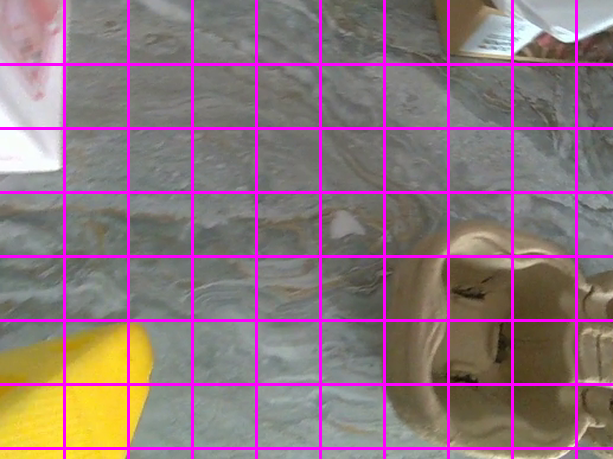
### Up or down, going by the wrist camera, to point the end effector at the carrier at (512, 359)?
down

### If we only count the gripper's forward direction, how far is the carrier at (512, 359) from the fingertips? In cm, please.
12.0 centimetres

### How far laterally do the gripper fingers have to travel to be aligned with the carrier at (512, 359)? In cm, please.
right by 7.3 centimetres

